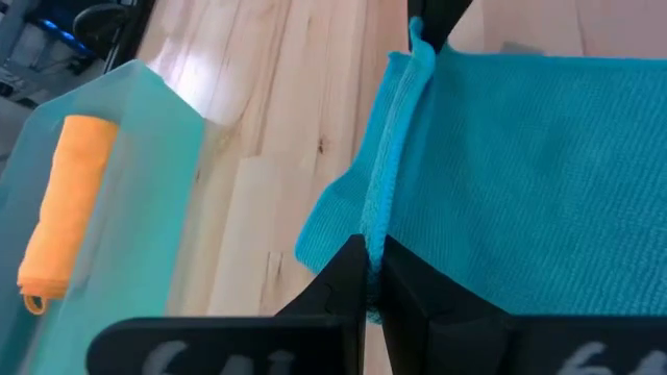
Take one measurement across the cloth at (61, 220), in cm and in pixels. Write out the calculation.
Real size ≈ 17.9 cm
Edges: (33, 311), (93, 117)
Apparent size = √((93 - 33)² + (311 - 117)²) = 203 px
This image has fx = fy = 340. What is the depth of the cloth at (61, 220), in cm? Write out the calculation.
Depth = focal length · real size / apparent size = 340 · 17.9 / 203 = 30.0 cm
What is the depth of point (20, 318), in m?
0.301
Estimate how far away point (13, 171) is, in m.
0.310
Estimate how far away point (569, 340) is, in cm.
3.4
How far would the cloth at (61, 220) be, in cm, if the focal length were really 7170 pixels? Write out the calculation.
Depth = focal length · real size / apparent size = 7170 · 17.9 / 203 = 632.2 cm
